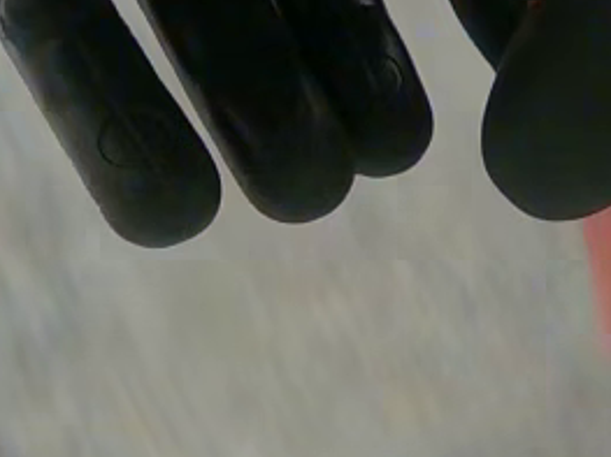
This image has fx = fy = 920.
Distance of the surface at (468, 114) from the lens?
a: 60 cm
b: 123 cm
a
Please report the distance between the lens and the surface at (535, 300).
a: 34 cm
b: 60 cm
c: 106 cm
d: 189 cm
b
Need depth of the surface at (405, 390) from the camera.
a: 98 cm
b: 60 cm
b
